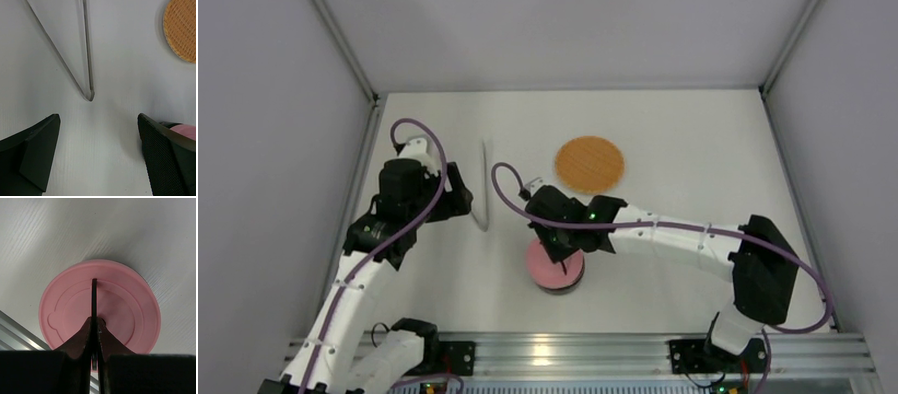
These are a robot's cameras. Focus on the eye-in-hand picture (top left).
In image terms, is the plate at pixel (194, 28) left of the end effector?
no
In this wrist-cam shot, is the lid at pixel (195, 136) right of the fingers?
yes
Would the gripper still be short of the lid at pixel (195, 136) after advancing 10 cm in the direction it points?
no
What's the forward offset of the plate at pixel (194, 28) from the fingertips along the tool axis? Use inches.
12.3 in
